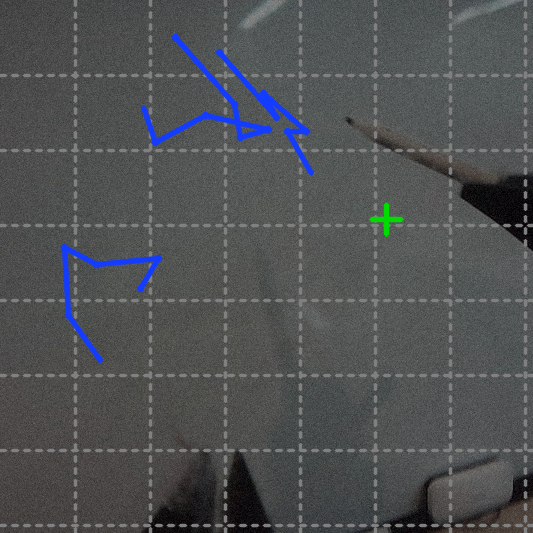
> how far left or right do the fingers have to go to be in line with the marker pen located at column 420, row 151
right by 12.0 centimeters
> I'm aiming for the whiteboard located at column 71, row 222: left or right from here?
left
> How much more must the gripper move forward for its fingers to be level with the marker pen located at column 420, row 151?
31.0 centimeters
